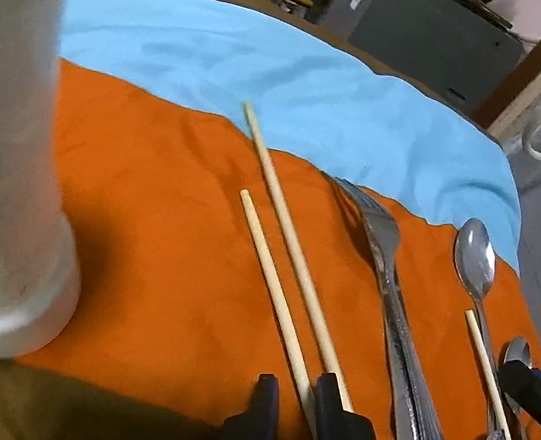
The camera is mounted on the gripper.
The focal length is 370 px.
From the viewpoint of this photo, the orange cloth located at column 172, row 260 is 13.5 centimetres away.
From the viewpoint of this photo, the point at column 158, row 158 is 16.2 centimetres away.
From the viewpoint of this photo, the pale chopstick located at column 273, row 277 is 14.6 centimetres away.
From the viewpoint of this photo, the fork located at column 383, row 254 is 16.8 centimetres away.
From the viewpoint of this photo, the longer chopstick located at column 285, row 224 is 16.7 centimetres away.
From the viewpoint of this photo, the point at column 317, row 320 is 13.9 centimetres away.
